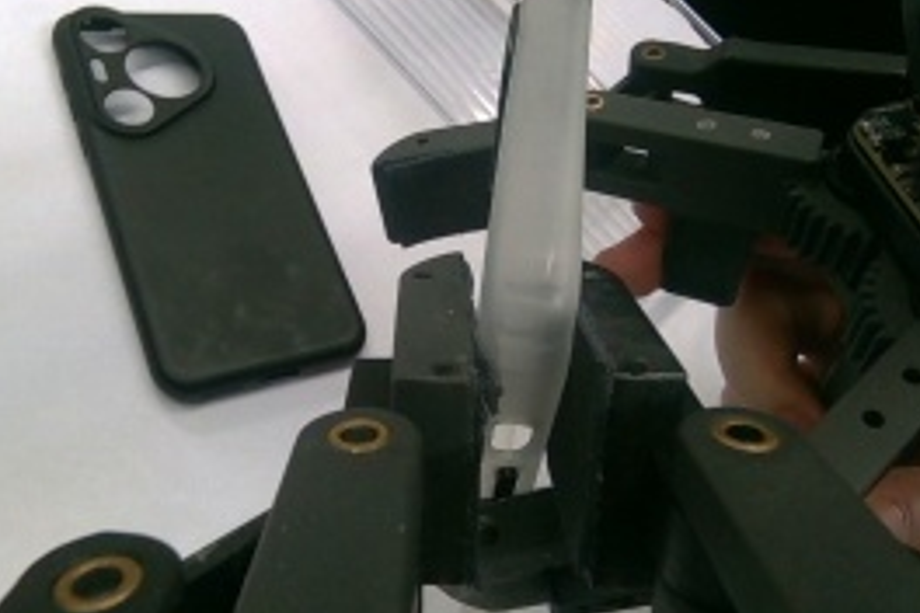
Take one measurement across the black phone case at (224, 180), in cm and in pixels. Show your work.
True size ≈ 7.5 cm
Opposite edges: (107, 217), (294, 159)
Apparent size = √((294 − 107)² + (217 − 159)²) = 196 px
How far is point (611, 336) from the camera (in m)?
0.08
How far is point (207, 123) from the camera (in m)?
0.29
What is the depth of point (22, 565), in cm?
21.0
